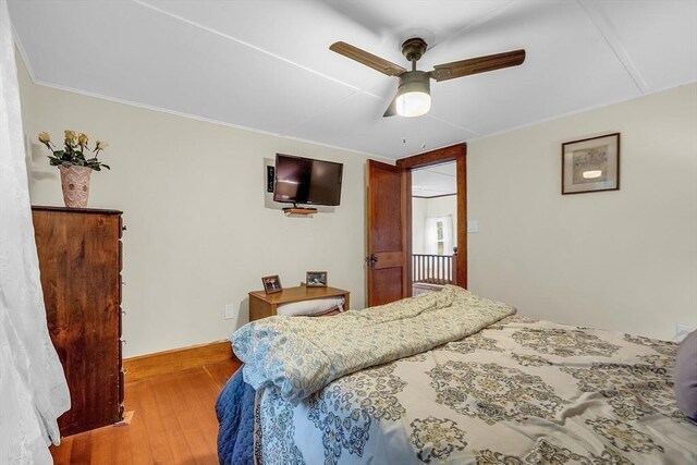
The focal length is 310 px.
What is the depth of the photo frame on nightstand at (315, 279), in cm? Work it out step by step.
Edge pixels: (305, 278), (327, 278)
Physical span ≈ 23.6 cm
Span in the image = 327 - 305 = 22 px
Depth = focal length × physical span / span in the image = 310 × 23.6 / 22 = 332.5 cm
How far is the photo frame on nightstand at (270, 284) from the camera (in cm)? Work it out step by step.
Edge pixels: (269, 275), (274, 293)
Physical span ≈ 18.7 cm
Span in the image = √((274 - 269)² + (293 - 275)²) = 19 px
Depth = focal length × physical span / span in the image = 310 × 18.7 / 19 = 305.1 cm
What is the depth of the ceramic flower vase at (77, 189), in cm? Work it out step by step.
Edge pixels: (75, 165), (75, 207)
Physical span ≈ 25.1 cm
Span in the image = 207 - 165 = 42 px
Depth = focal length × physical span / span in the image = 310 × 25.1 / 42 = 185.3 cm
